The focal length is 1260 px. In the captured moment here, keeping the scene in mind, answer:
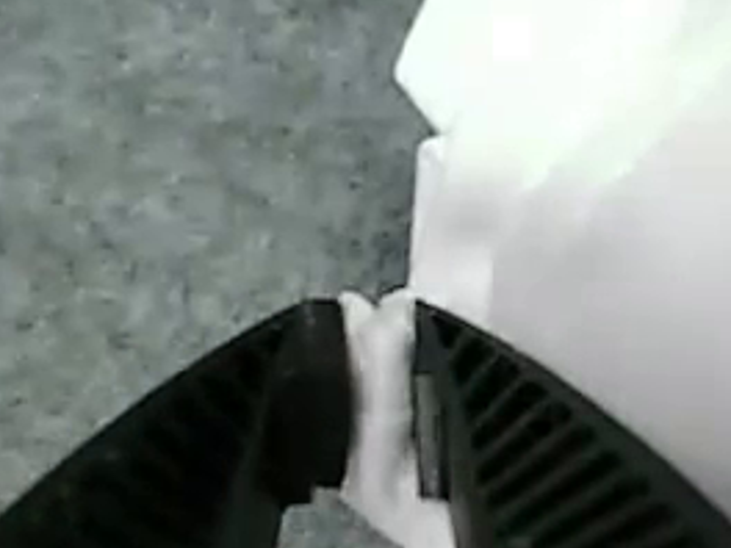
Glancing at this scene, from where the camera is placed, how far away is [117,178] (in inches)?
5.21

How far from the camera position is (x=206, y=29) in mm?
127

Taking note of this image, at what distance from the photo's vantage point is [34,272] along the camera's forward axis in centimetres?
13.6

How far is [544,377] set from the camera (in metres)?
0.116

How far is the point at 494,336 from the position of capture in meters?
0.131

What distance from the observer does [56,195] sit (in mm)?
133

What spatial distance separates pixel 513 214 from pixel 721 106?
23 millimetres

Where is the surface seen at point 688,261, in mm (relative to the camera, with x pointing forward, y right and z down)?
(127, 33, -1)

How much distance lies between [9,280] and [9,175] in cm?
1.1

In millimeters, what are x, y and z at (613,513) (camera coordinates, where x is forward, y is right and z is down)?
(100, 19, 18)

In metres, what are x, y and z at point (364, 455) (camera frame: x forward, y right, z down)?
(0.133, 0.000, 0.019)

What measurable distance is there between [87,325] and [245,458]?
36 millimetres

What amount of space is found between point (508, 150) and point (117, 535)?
5.3cm

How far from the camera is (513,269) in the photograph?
12.9 centimetres

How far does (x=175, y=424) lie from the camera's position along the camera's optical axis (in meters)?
0.110

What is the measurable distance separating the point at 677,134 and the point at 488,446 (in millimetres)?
37

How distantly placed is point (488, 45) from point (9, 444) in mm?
67

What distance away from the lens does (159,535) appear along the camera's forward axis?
0.098 meters
